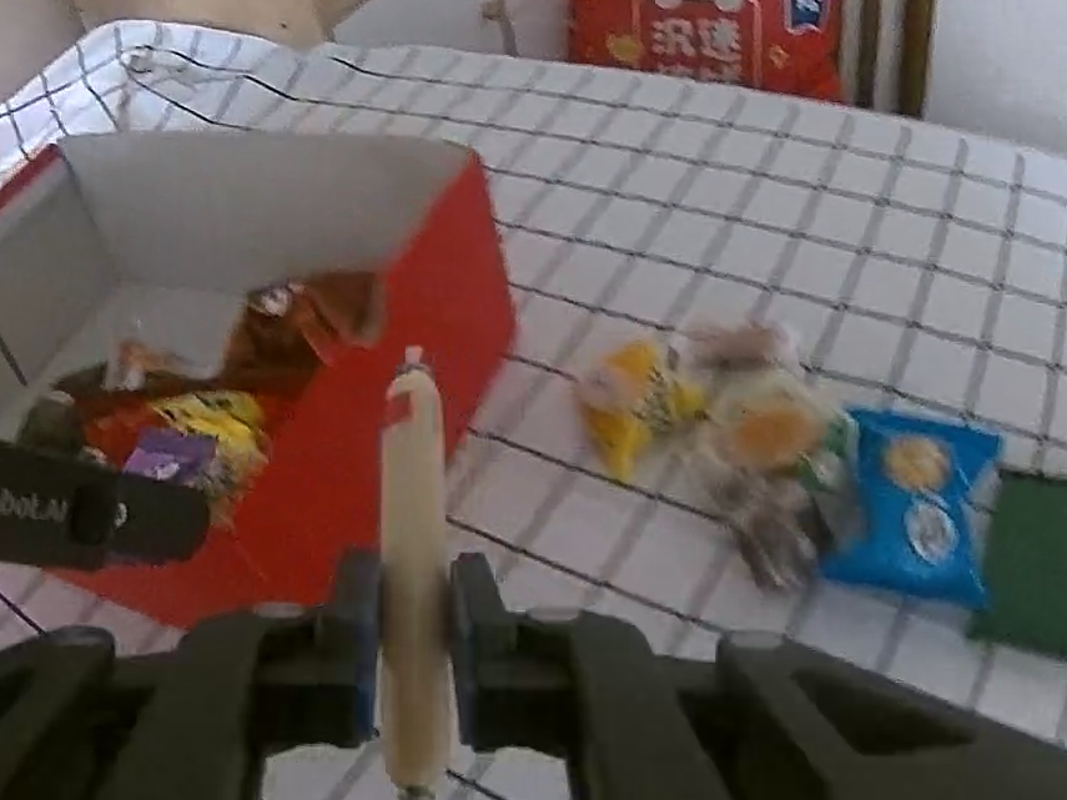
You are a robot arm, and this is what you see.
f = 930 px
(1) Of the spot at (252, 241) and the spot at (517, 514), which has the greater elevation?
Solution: It's the spot at (252, 241).
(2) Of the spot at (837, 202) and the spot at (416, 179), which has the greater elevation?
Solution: The spot at (416, 179) is higher.
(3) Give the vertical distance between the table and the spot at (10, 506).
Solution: Its height is 8.4 inches.
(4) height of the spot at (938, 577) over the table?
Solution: It's 0.9 inches up.
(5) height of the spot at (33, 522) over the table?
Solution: It's 8.2 inches up.
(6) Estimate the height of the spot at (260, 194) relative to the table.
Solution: Its height is 2.8 inches.
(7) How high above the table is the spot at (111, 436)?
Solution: It's 2.1 inches up.
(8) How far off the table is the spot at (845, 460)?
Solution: It's 0.8 inches up.
